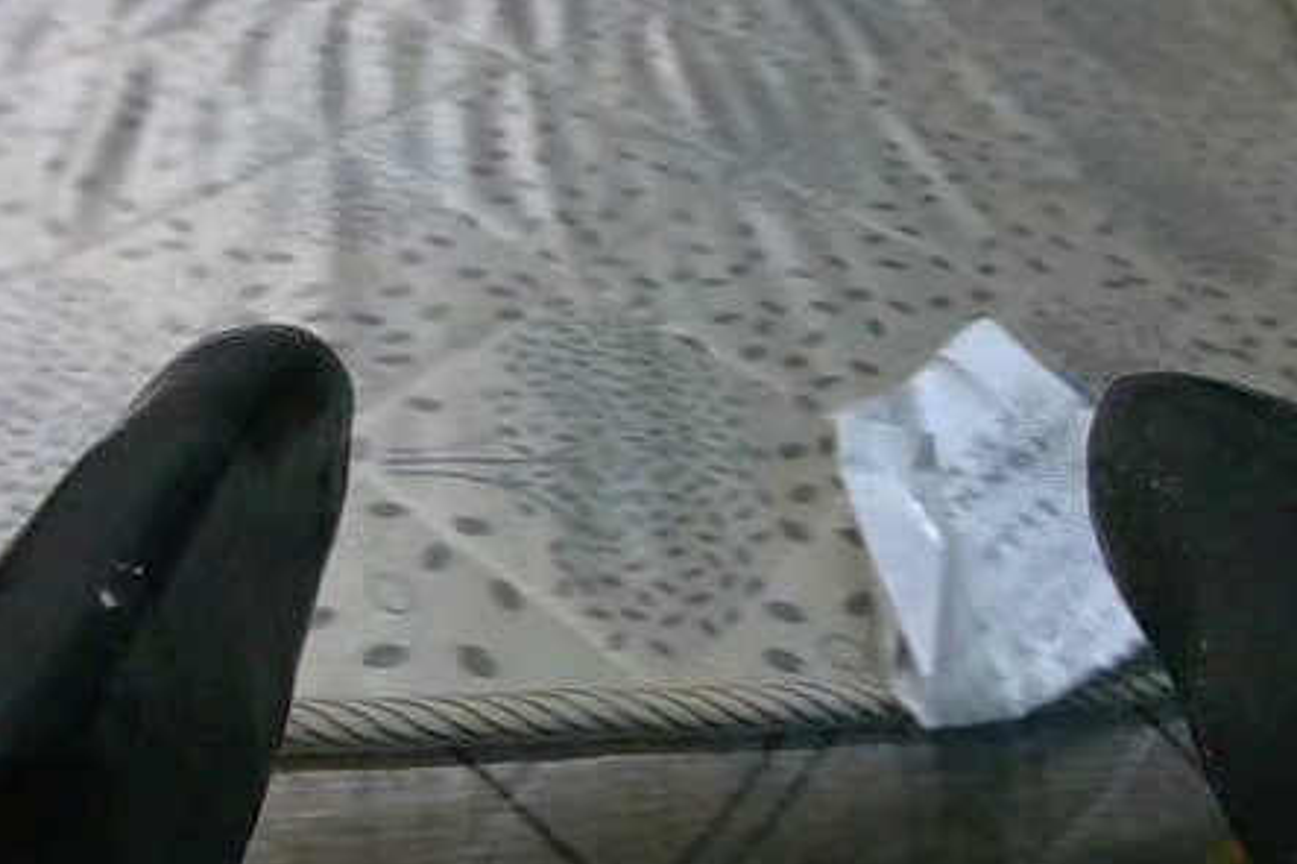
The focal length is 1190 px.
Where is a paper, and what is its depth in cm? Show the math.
Location: (958, 464)
Endpoints: (943, 348), (1031, 709)
Size in pixels = √((1031 - 943)² + (709 - 348)²) = 372 px
Physical size ≈ 8.2 cm
Distance from the camera = focal length · physical size / size in pixels = 1190 · 8.2 / 372 = 26.2 cm
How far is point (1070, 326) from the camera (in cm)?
36.3
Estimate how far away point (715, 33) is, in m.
0.496
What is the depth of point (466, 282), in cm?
33.0
